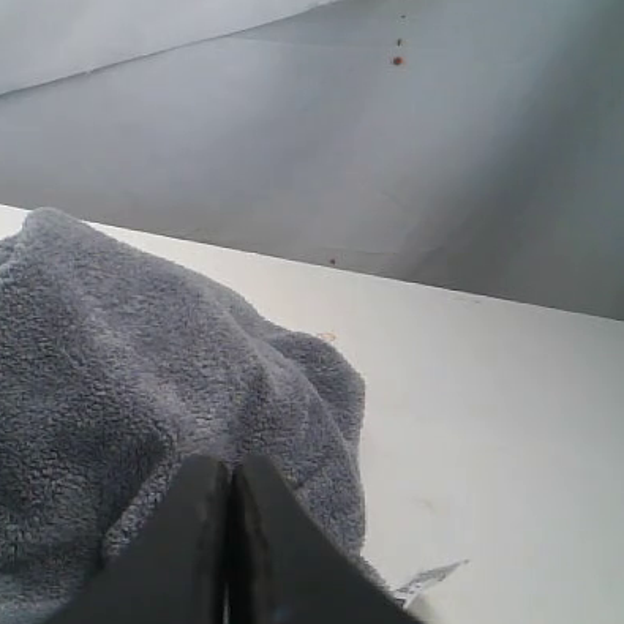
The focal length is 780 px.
For this frame, decide whether the end effector is aligned with the towel at pixel (49, 365) to within 30 mm.
Answer:
no
How much more must the gripper move forward for its fingers to be level with the towel at pixel (49, 365)? Measure in mm. Digits only.
Answer:
191
